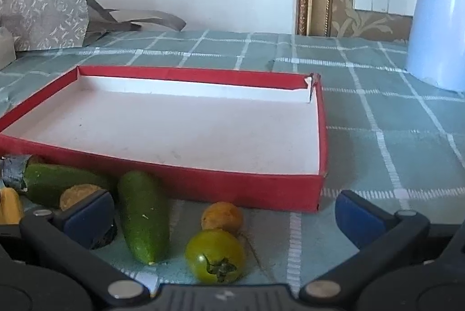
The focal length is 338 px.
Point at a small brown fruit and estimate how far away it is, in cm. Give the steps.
Location: (222, 216)
Edges: (203, 214), (243, 221)
Apparent size = √((243 - 203)² + (221 - 214)²) = 41 px
Real size ≈ 2.7 cm
Depth = focal length · real size / apparent size = 338 · 2.7 / 41 = 22.3 cm
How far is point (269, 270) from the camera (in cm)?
19.3
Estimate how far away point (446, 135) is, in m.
0.325
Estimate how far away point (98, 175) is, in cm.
23.8
